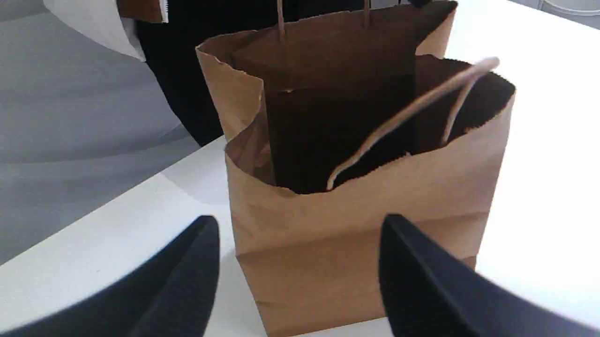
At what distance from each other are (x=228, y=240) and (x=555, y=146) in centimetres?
43.3

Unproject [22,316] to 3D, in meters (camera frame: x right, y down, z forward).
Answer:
(-0.311, 0.197, 0.484)

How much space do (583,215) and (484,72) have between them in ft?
1.037

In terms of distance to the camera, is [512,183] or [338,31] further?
[512,183]

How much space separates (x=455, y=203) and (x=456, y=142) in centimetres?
8.4

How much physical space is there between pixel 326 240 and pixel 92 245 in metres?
0.390

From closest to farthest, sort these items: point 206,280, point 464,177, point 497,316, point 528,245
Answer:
point 497,316
point 206,280
point 464,177
point 528,245

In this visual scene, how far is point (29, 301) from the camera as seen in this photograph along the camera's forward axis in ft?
1.628

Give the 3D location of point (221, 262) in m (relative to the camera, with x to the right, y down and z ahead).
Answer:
(-0.086, 0.139, 0.497)

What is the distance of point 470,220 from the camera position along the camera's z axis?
0.337 meters

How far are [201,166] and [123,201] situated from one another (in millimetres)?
116

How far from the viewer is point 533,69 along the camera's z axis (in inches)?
25.92

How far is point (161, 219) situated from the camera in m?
0.562

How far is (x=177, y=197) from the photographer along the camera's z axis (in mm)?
587

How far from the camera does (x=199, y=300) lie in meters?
0.097

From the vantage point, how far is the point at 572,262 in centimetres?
43.8

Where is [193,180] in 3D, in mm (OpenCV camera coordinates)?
(-145, 52, 608)

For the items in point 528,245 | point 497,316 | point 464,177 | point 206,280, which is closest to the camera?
point 497,316

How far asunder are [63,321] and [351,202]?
0.653ft

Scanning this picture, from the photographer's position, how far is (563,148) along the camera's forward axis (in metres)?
0.543

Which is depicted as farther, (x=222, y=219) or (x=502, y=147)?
(x=222, y=219)

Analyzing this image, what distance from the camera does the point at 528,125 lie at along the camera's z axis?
0.580 meters

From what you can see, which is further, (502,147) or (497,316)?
(502,147)
